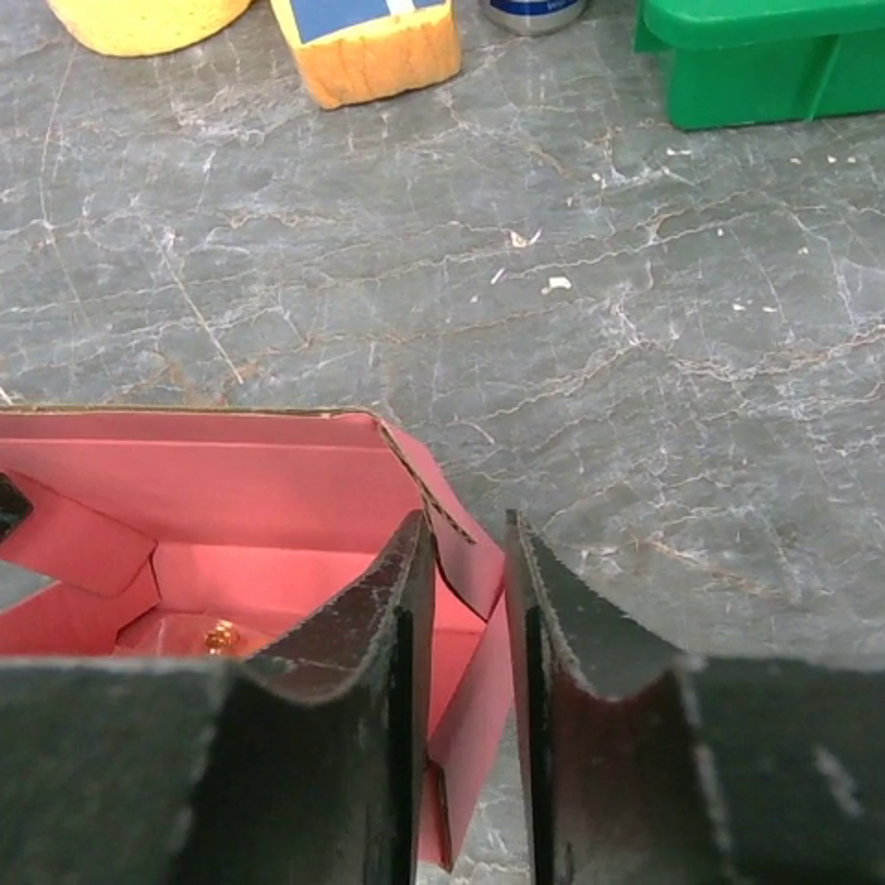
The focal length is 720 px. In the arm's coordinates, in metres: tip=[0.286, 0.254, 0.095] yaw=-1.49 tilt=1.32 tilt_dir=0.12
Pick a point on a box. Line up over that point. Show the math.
Box: at (747, 59)
Going straight down, the gripper lands at: (504, 612)
Offset right in the image ≈ 0.094 m
Offset up in the image ≈ 0.180 m
Image right, in the arm's axes = (cos(yaw), sin(yaw)) = (cos(-1.49), sin(-1.49)) = (0.081, -0.997)
Image up, in the arm's axes = (-sin(yaw), cos(yaw)) = (0.997, 0.081)
Move = offset right × image right + offset up × image up = 0.094 × (0.081, -0.997) + 0.180 × (0.997, 0.081) = (0.187, -0.079) m
Goal = tip + move = (0.286, 0.254) + (0.187, -0.079) = (0.473, 0.175) m
Distance to move = √(0.187² + (-0.079)²) = 0.203 m
Lined up before moving (within 0.02 m)? 0.203 ≥ 0.02, so no
